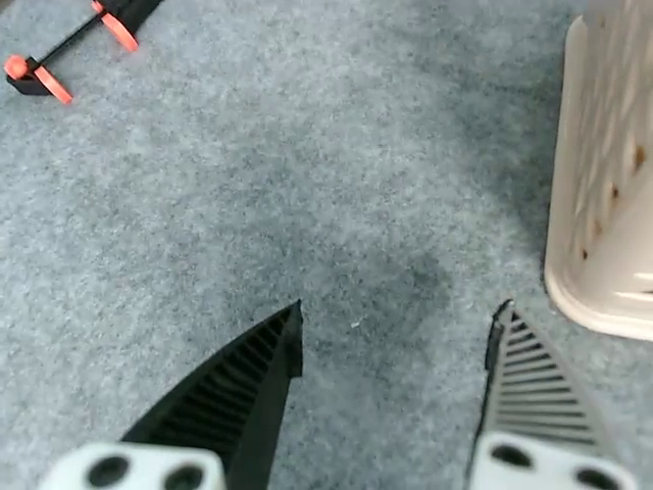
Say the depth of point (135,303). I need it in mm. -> 193
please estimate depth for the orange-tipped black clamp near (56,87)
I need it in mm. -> 252
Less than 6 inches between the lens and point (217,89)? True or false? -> False.
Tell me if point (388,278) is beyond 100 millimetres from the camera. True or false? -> True.
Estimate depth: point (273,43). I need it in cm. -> 23.7
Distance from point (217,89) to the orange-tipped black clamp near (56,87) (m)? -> 0.095
